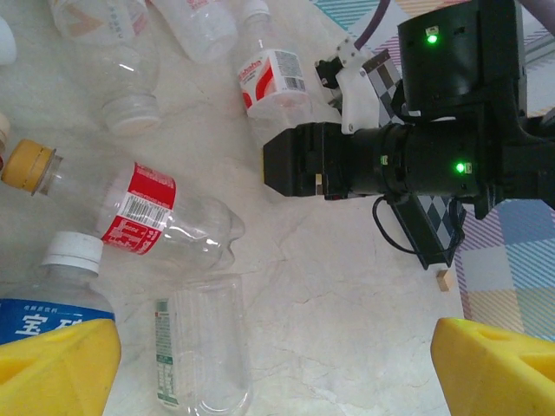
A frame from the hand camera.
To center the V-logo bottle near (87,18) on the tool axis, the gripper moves 130mm to the left and 89mm up.
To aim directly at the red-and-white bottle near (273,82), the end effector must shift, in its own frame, up.
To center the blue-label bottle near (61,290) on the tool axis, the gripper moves 117mm to the left and 50mm down.
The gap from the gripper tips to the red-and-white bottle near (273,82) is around 296mm.
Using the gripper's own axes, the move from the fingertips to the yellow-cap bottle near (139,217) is 86mm to the left, 28mm down and 125mm forward.
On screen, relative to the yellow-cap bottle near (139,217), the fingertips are lower.
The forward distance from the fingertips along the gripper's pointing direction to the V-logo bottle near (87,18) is 202mm.
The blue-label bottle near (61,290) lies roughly 151mm from the fingertips.
